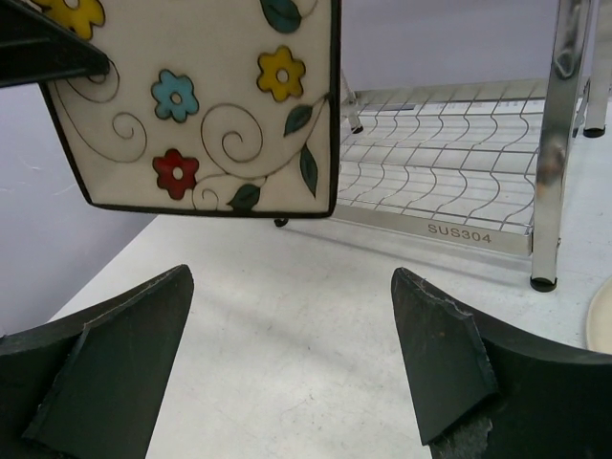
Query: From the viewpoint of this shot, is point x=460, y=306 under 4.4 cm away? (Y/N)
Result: N
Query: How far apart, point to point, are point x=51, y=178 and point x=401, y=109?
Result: About 67.5 cm, straight-line.
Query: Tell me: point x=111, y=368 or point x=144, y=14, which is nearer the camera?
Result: The closer one is point x=111, y=368.
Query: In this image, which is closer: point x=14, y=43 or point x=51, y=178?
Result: Should be point x=14, y=43.
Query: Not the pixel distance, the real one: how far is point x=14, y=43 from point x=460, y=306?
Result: My estimate is 30.3 cm.
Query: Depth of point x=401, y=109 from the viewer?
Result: It's 71.3 cm away.
